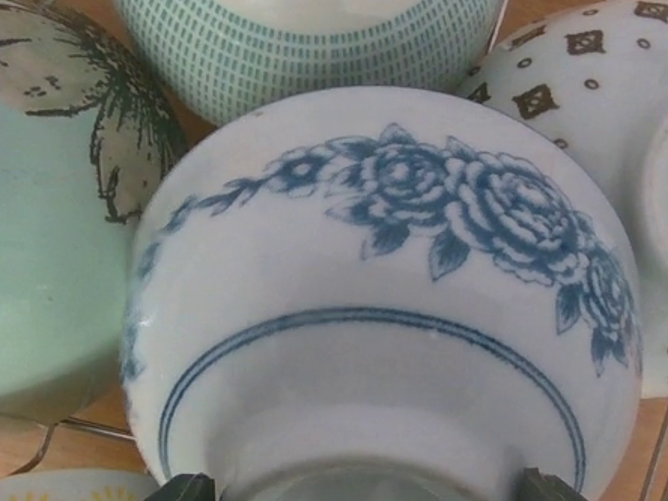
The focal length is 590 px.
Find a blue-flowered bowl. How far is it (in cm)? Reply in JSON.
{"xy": [382, 286], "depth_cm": 8.9}
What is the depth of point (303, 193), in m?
0.094
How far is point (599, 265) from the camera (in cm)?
10.3
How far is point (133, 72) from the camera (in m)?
0.138
